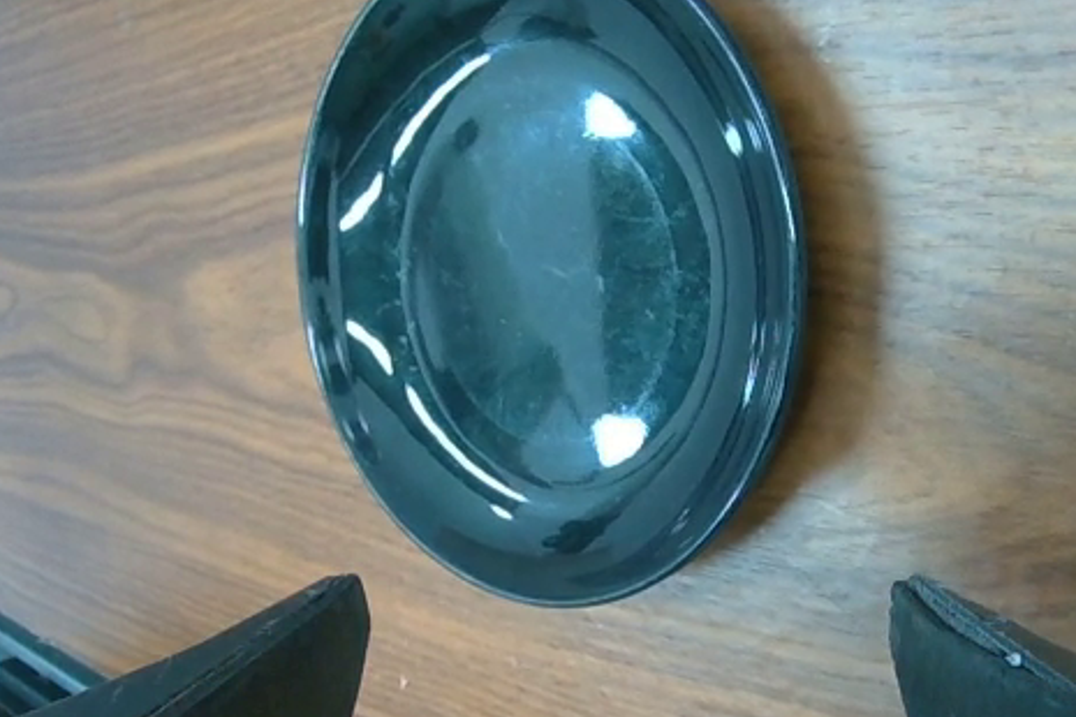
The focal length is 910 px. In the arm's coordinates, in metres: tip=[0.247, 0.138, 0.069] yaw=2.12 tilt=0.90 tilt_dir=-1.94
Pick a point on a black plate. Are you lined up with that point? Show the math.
Black plate: pixel (554, 232)
Spot straight below the gripper: (791, 522)
Error right in the picture: about -0.059 m
Error up in the picture: about 0.062 m
Picture right, in the arm's axes = (cos(yaw), sin(yaw)) = (cos(2.12), sin(2.12)) = (-0.522, 0.853)
Picture up, in the arm's axes = (-sin(yaw), cos(yaw)) = (-0.853, -0.522)
Move = error right * picture right + error up * picture up = -0.059 * (-0.522, 0.853) + 0.062 * (-0.853, -0.522) = (-0.022, -0.083) m
New position = tip + move = (0.247, 0.138) + (-0.022, -0.083) = (0.225, 0.055) m
Length of the move = sqrt((-0.022)^2 + (-0.083)^2) = 0.086 m
Lined up (within 0.02 m)? 0.086 >= 0.02, so no
